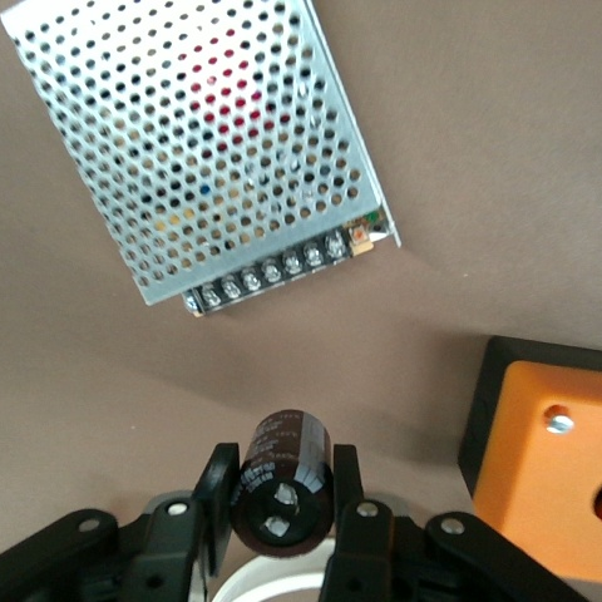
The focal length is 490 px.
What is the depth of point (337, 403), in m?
0.231
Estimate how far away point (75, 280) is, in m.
0.223
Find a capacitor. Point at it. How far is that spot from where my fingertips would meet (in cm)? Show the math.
Where the fingertips would meet: pixel (284, 490), depth ≈ 16.4 cm
Capacitor: pixel (281, 508), depth ≈ 13.5 cm
Ahead = object depth - fingertip depth = 13.5 - 16.4 = -2.9 cm
Right of the fingertips ≈ 0.1 cm
Down from the fingertips ≈ -0.6 cm
Distance = √(ahead² + right² + down²) = √((-2.9)² + 0.1² + (-0.6)²) = 3.0 cm
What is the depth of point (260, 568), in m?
0.247
